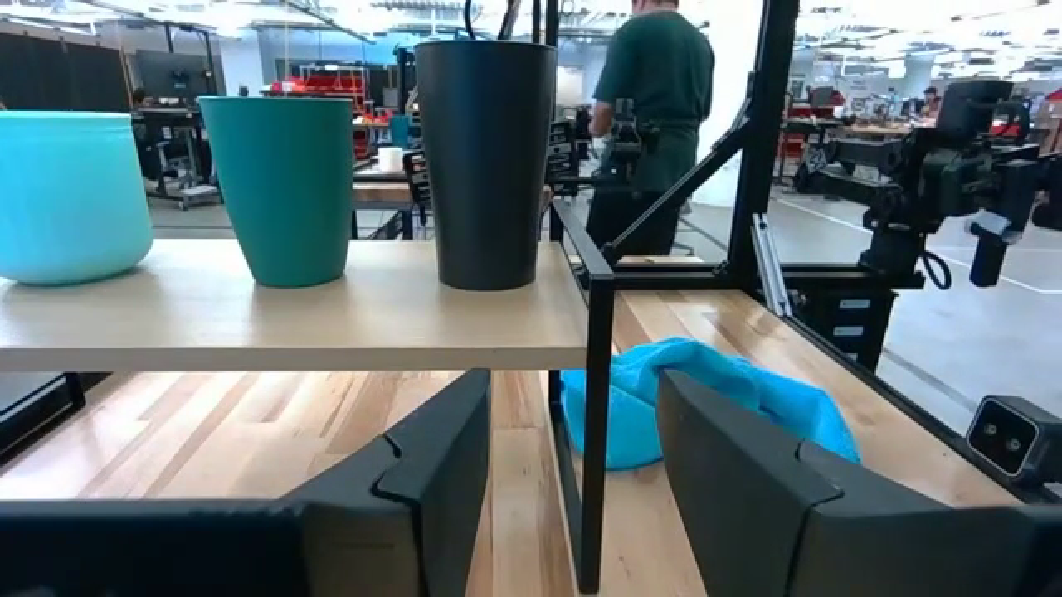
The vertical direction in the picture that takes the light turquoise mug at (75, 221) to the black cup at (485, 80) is up.
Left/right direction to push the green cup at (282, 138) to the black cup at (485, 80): right.
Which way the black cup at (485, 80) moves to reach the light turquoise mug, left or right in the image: left.
